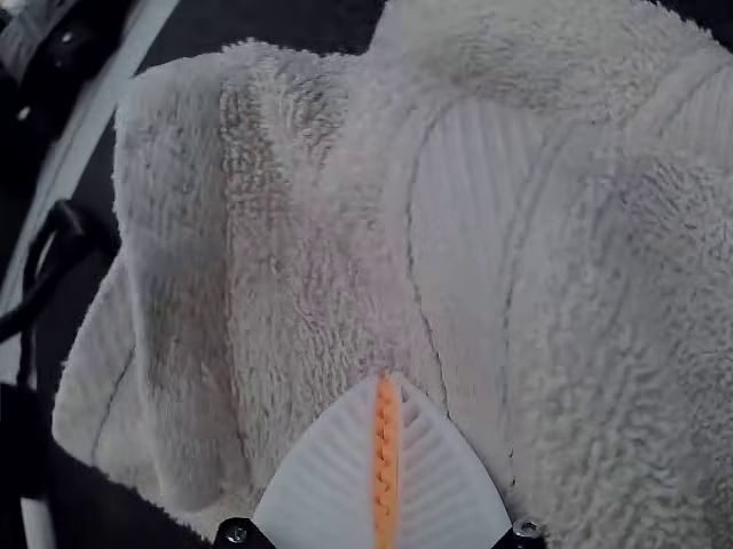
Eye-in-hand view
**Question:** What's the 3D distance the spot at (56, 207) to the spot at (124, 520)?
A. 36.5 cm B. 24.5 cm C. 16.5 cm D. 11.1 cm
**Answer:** B.

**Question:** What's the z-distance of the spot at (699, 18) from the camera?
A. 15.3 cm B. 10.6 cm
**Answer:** B.

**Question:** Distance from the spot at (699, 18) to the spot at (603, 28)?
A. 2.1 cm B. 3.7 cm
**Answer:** B.

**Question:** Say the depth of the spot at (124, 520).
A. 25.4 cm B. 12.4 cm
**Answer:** A.

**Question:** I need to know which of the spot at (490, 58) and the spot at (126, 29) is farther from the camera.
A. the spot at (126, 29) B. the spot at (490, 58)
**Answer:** A.

